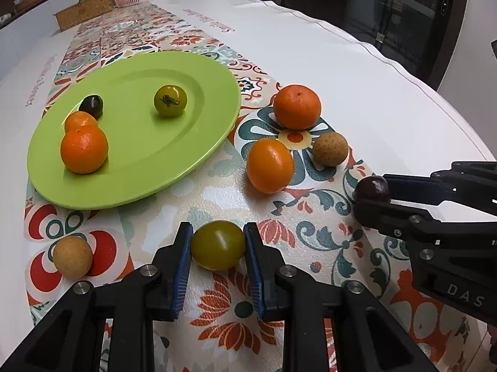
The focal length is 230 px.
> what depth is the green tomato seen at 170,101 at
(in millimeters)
I'd estimate 179 millimeters.
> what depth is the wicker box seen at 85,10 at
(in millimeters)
I'd estimate 643 millimeters.
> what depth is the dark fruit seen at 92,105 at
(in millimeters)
I'd estimate 194 millimeters.
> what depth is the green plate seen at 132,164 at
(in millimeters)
I'd estimate 164 millimeters.
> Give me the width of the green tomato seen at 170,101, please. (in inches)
Maybe 1 inch.
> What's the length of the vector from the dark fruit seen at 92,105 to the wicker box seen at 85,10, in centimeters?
I get 87 centimeters.
